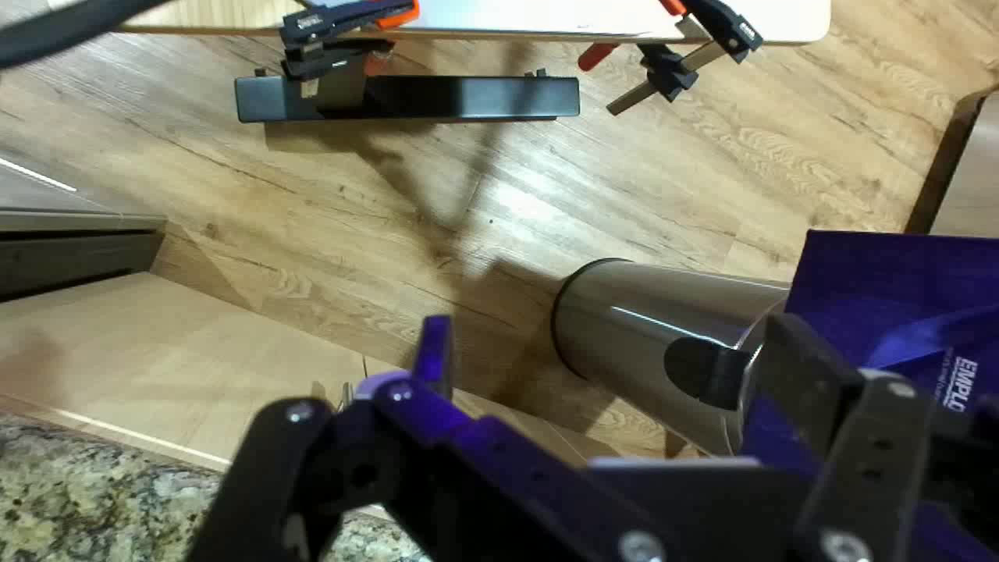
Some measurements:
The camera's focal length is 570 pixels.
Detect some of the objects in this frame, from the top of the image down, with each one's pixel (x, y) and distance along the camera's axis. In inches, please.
1. black metal bar: [260, 99], 41.6 in
2. stainless steel trash can: [676, 345], 31.5 in

